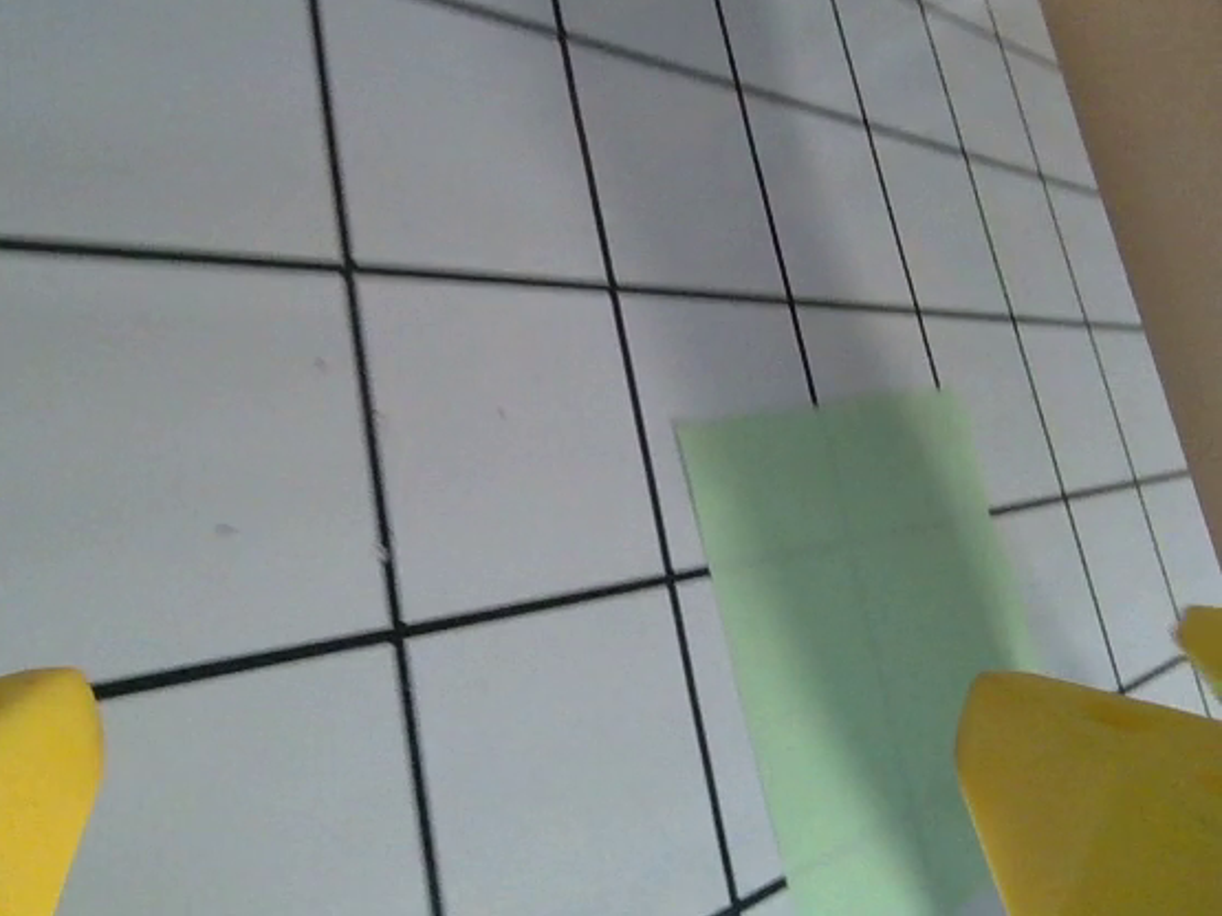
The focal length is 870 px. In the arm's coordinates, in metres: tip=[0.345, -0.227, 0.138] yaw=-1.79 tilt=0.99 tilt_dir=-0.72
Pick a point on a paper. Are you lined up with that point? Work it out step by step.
Paper: pixel (862, 573)
Where the gripper would land if lowered vertically: (183, 719)
Gap right in the picture ≈ 0.252 m
Gap up in the picture ≈ 0.054 m
Picture right, in the arm's axes = (cos(yaw), sin(yaw)) = (cos(-1.79), sin(-1.79)) = (-0.217, -0.976)
Picture up, in the arm's axes = (-sin(yaw), cos(yaw)) = (0.976, -0.217)
Move = gap right × picture right + gap up × picture up = 0.252 × (-0.217, -0.976) + 0.054 × (0.976, -0.217) = (-0.002, -0.258) m
Target = tip + move = (0.345, -0.227) + (-0.002, -0.258) = (0.343, -0.485) m
Length of the move = √((-0.002)² + (-0.258)²) = 0.258 m
Lined up (within 0.02 m)? 0.258 ≥ 0.02, so no
